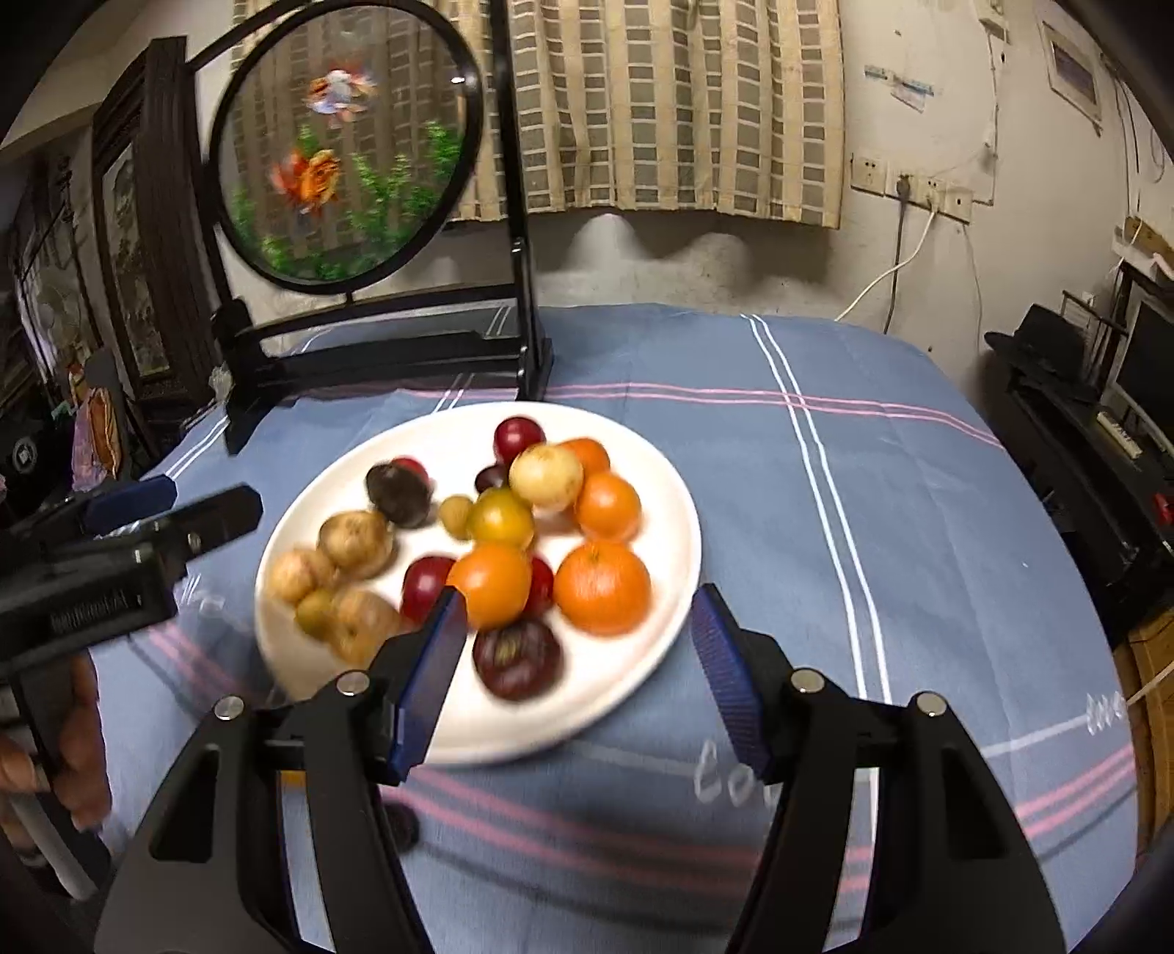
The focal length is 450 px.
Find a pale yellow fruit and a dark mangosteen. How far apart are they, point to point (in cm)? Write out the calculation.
Pale yellow fruit: at (547, 478), depth ≈ 22.9 cm
Dark mangosteen: at (400, 494), depth ≈ 25.3 cm
Offset across the image ≈ 9.1 cm
Depth offset = 25.3 - 22.9 = 2.4 cm
Total distance = √(offset across the image² + depth offset²) = √(9.1² + 2.4²) = 9.4 cm
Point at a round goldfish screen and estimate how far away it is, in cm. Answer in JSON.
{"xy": [345, 147], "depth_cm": 26.4}
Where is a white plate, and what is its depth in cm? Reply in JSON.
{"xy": [665, 470], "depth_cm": 26.2}
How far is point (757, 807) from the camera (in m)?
0.138
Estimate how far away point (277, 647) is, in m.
0.179
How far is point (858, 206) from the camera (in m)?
0.701
